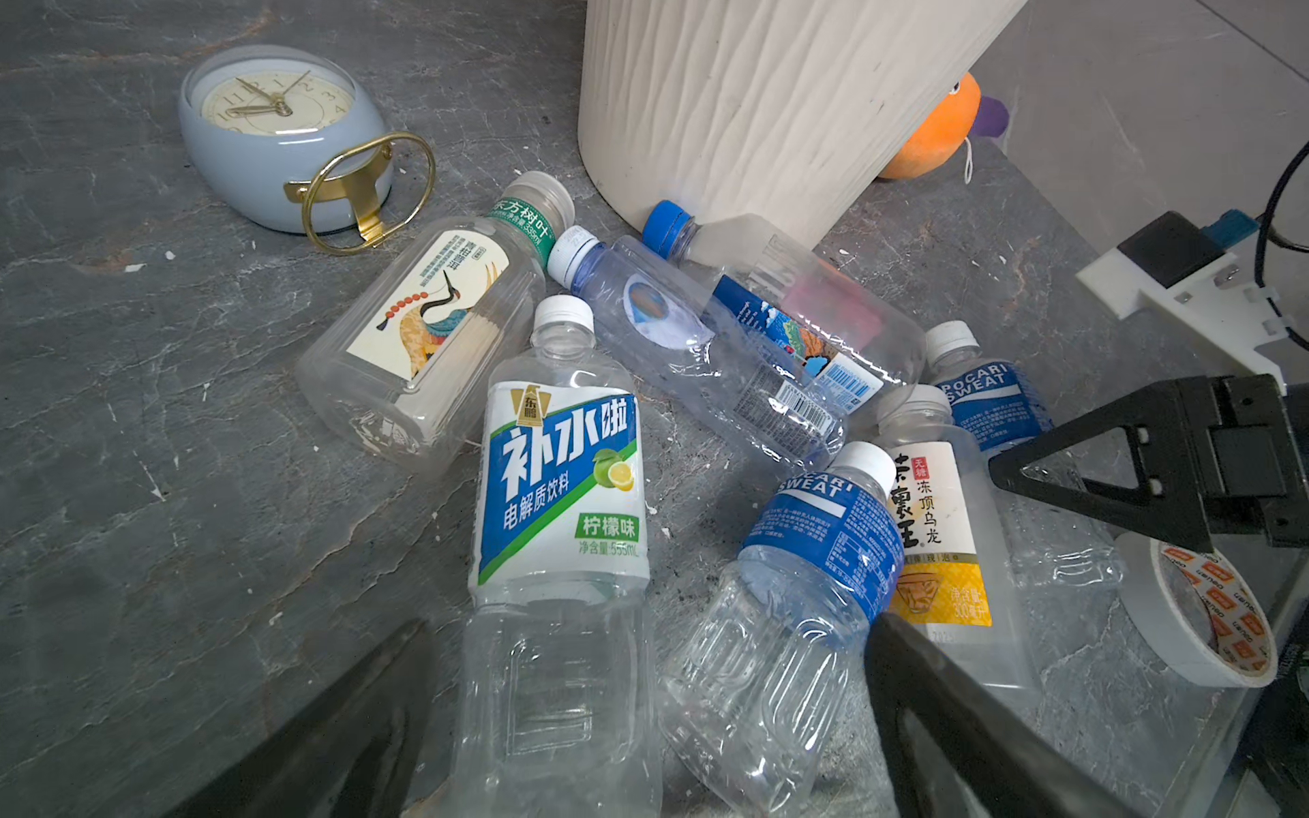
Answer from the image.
If the arm must approach the pale blue-grey round alarm clock at (275,109) from the side without crossing over the blue-labelled bottle at (675,336) in the image, should it come from the left or right? Left.
To centre the pale blue-grey round alarm clock at (275,109) in the next shot, should the wrist yaw right or left? Left.
Which of the blue-labelled bottle at (675,336) or the pale blue-grey round alarm clock at (275,109) has the larger y coordinate if y increases downward in the image? The blue-labelled bottle.
After turning the picture upside down, would the blue-labelled bottle at (675,336) end up nearer the bottom edge than the pale blue-grey round alarm clock at (275,109)? No.
